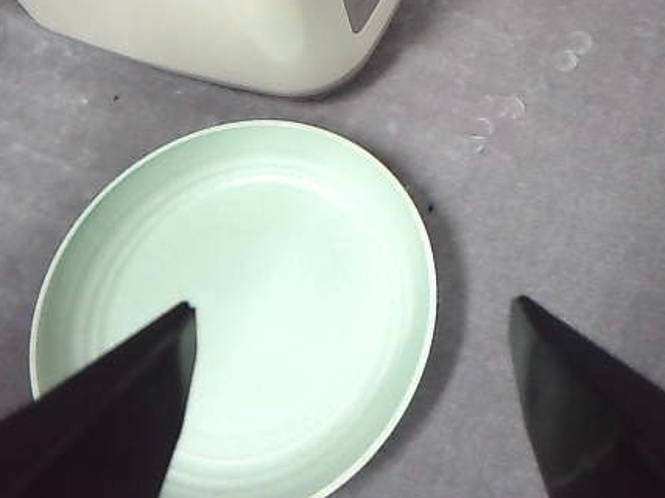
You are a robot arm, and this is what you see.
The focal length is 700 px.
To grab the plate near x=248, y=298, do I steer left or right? Left.
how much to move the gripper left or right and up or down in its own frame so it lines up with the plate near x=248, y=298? Left 54 mm; down 128 mm.
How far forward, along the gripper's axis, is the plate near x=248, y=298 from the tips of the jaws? Roughly 206 mm.
